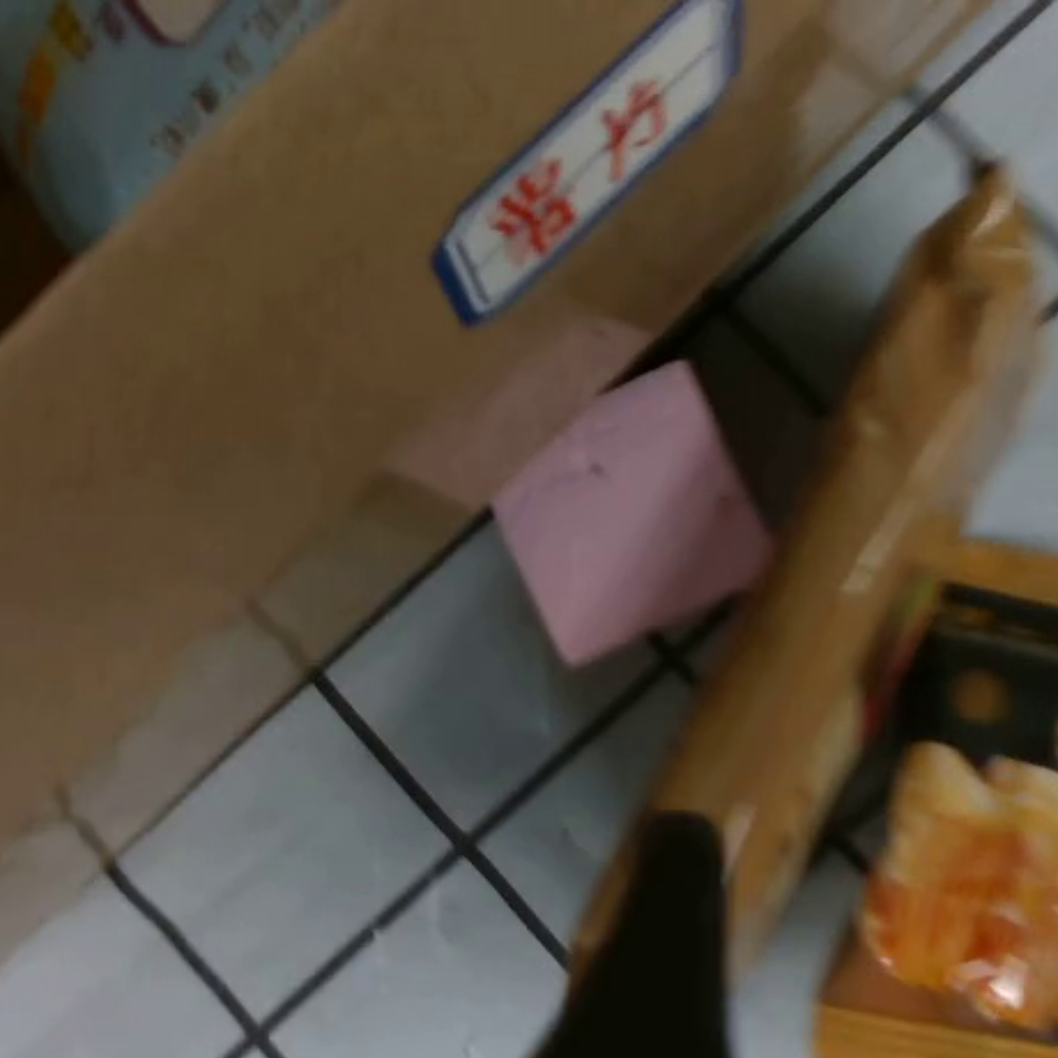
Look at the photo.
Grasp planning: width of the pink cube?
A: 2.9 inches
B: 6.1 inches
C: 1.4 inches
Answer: C
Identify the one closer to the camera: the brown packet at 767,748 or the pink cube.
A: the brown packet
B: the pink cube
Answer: A
